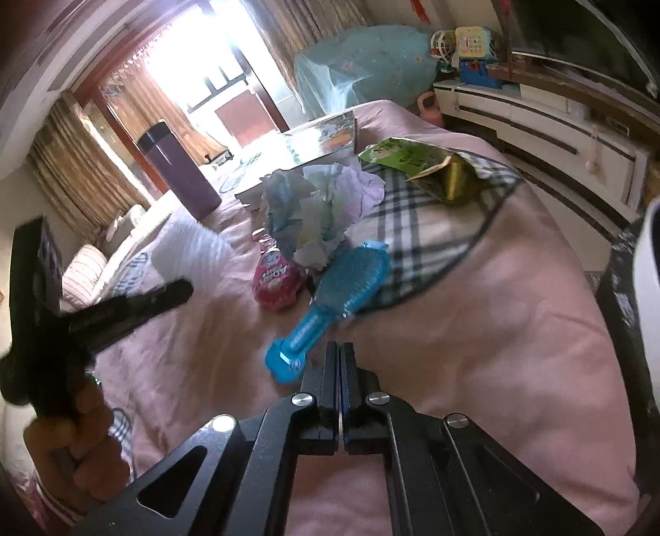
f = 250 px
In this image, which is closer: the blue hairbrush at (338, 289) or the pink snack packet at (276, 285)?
blue hairbrush
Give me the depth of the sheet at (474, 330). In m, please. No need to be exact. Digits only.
0.11
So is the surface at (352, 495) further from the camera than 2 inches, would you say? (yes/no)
Yes
